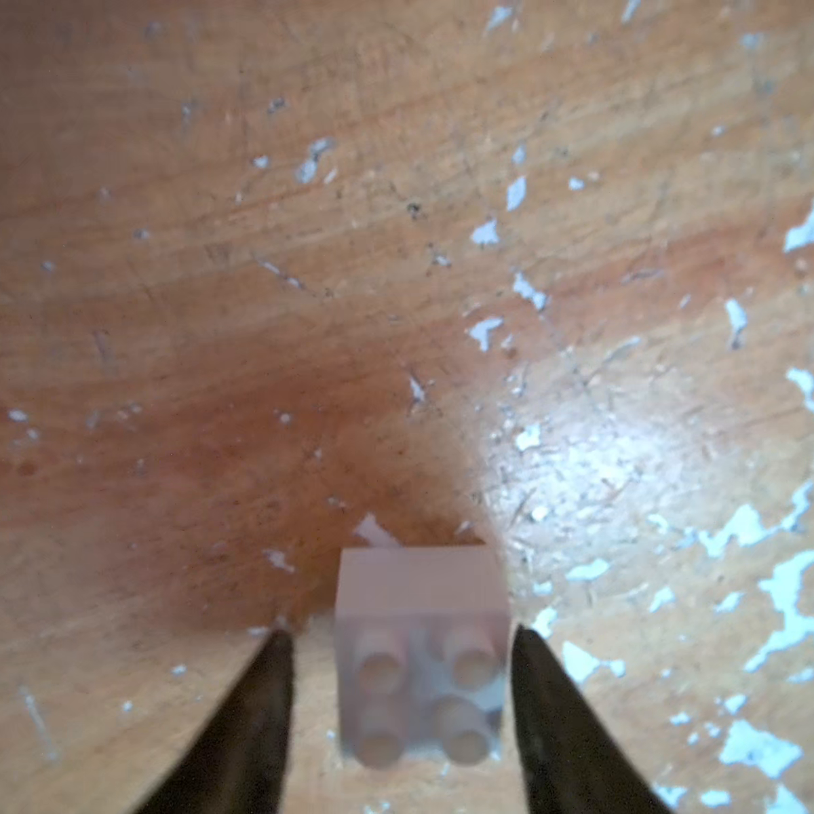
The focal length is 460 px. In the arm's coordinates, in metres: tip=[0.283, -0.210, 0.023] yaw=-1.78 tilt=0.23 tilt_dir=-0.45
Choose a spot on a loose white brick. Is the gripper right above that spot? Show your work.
Loose white brick: pixel (416, 677)
Going straight down, the gripper lands at: (395, 652)
Offset right in the image: about 0.003 m
Offset up in the image: about 0.005 m, ignoring height (the point only appears below the landing spot because of the viewpoint)
Image right, in the arm's axes = (cos(yaw), sin(yaw)) = (cos(-1.78), sin(-1.78)) = (-0.208, -0.978)
Image up, in the arm's axes = (-sin(yaw), cos(yaw)) = (0.978, -0.208)
Move = offset right * image right + offset up * image up = 0.003 * (-0.208, -0.978) + 0.005 * (0.978, -0.208) = (0.004, -0.004) m
Target = tip + move = (0.283, -0.210) + (0.004, -0.004) = (0.287, -0.214) m
Distance to move = sqrt(0.004^2 + (-0.004)^2) = 0.006 m
Lined up (within 0.02 m)? 0.006 < 0.02, so yes
